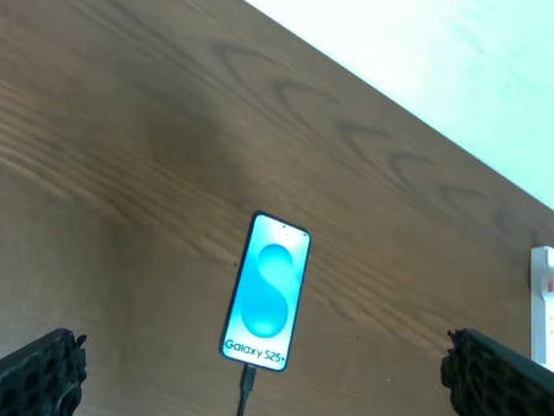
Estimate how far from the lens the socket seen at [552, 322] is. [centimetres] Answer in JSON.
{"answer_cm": 62.9}
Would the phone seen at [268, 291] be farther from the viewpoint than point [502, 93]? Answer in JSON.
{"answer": false}
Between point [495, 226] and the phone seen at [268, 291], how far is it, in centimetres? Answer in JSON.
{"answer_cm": 45.3}
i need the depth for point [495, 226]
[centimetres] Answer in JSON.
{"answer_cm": 67.2}
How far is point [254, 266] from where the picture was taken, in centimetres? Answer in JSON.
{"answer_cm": 42.3}
